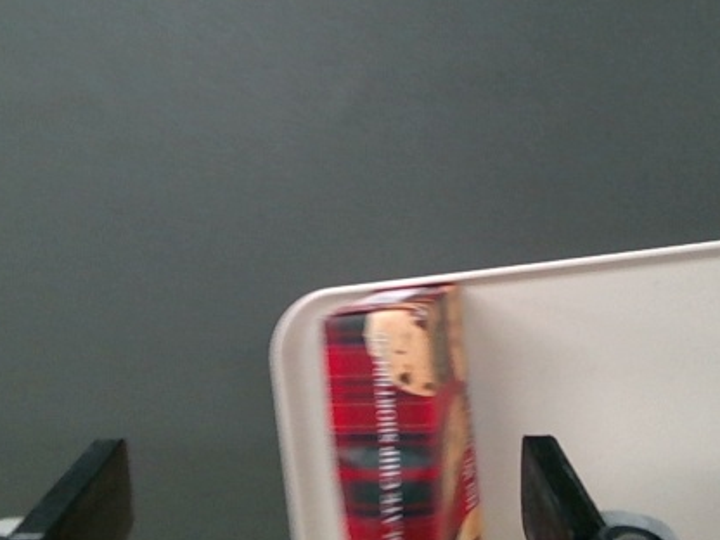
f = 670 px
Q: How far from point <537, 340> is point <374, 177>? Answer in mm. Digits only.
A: 102
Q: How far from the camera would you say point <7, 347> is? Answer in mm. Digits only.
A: 352
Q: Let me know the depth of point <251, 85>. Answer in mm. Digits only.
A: 320
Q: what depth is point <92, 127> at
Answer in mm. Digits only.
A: 341
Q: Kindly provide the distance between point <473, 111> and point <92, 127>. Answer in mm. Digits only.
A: 193
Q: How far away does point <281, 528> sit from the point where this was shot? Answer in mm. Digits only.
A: 317
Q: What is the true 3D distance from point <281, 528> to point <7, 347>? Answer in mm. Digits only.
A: 170
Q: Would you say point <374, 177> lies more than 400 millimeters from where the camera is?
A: No.
